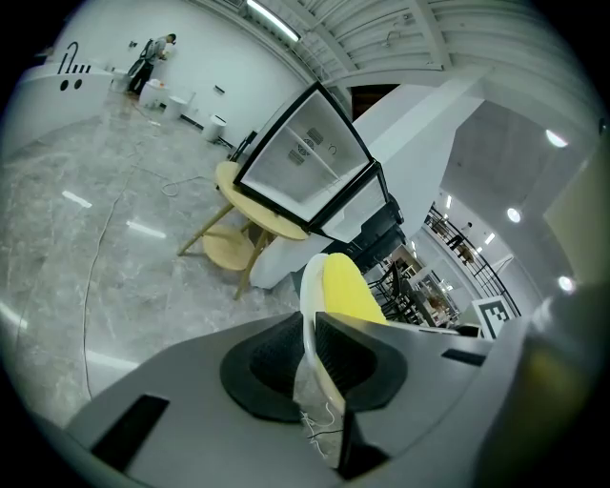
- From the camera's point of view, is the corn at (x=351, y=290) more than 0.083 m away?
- yes
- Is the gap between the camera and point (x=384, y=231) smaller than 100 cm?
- no
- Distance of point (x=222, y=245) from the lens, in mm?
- Point (x=222, y=245) appears at a camera distance of 841 mm.
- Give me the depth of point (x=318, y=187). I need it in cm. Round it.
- From the lens, point (x=318, y=187) is about 77 cm away.
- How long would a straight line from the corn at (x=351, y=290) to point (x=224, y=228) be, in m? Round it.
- The distance from the corn at (x=351, y=290) to point (x=224, y=228) is 1.04 m.
